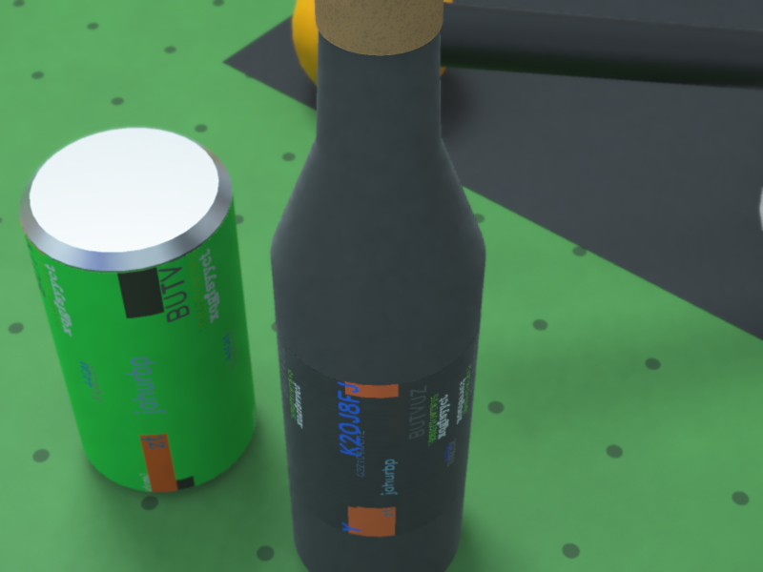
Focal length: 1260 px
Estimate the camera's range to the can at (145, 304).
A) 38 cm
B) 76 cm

A) 38 cm

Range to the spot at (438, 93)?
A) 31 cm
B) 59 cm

A) 31 cm

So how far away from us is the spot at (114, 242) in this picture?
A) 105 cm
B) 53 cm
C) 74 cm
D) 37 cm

D) 37 cm

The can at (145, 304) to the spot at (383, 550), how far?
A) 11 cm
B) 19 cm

A) 11 cm

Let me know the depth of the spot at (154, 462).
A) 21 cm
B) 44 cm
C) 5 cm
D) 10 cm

B) 44 cm

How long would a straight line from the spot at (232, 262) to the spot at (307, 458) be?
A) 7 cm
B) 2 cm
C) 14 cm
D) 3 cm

A) 7 cm

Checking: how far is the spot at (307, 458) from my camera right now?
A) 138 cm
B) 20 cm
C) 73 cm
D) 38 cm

D) 38 cm

